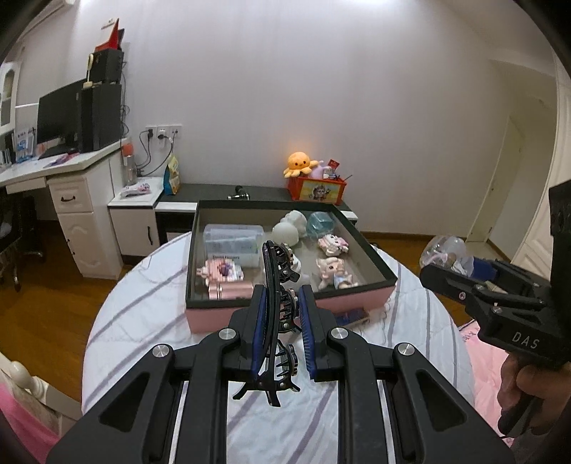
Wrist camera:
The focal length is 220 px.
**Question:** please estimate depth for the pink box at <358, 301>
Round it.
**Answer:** 27 cm from the camera.

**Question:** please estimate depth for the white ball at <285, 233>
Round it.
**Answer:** 38 cm from the camera.

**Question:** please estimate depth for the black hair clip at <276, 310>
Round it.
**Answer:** 11 cm from the camera.

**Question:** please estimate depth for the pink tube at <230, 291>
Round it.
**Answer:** 24 cm from the camera.

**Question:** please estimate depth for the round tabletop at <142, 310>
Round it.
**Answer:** 23 cm from the camera.

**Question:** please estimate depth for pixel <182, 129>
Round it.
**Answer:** 115 cm from the camera.

